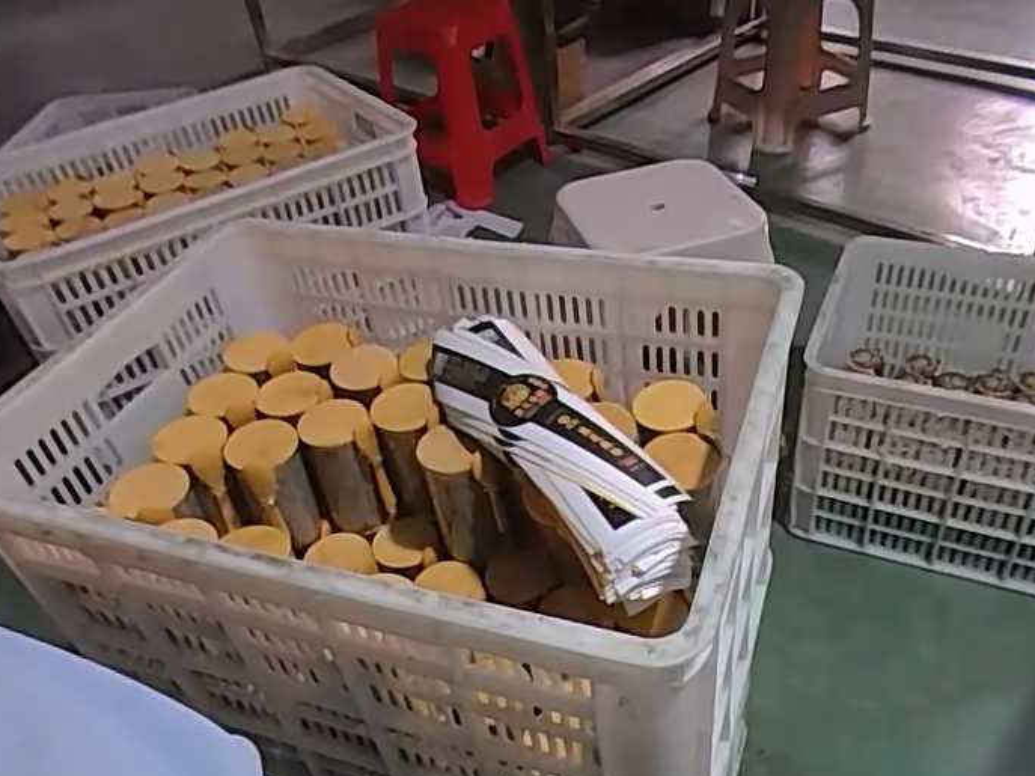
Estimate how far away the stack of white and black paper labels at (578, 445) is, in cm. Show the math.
Edges: (453, 324), (684, 590)
Real span ≈ 30.4 cm
Span in pixels = √((684 - 453)² + (590 - 324)²) = 352 px
Focal length ≈ 870 px
Depth = focal length · real span / span in pixels = 870 · 30.4 / 352 = 75.1 cm
